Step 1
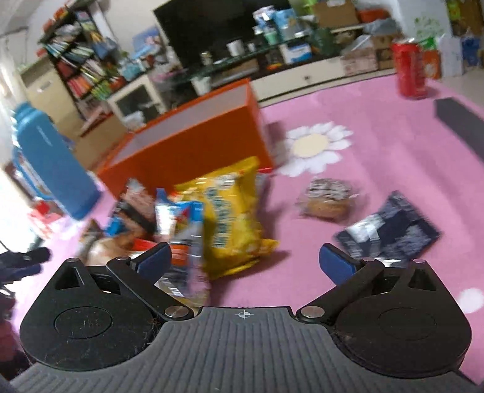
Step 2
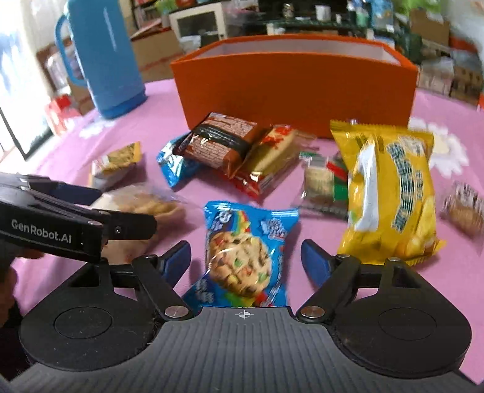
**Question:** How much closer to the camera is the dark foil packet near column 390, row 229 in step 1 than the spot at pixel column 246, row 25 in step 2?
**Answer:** 122.8 cm.

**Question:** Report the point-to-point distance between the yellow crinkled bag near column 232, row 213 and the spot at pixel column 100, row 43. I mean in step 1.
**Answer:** Approx. 243.0 cm.

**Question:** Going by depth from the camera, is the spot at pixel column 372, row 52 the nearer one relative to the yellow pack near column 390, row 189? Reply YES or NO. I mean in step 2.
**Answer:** NO.

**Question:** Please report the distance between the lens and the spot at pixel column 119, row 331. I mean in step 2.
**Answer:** Approx. 4.8 cm.

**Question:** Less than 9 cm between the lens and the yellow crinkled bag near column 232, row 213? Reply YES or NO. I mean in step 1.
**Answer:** NO.

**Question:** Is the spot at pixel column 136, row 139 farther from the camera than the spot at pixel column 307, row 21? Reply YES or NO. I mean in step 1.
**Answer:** NO.

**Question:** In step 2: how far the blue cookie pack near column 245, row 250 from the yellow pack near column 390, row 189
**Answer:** Approx. 10.7 cm.

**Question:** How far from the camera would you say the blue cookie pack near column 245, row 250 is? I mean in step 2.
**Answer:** Approx. 14.6 cm.

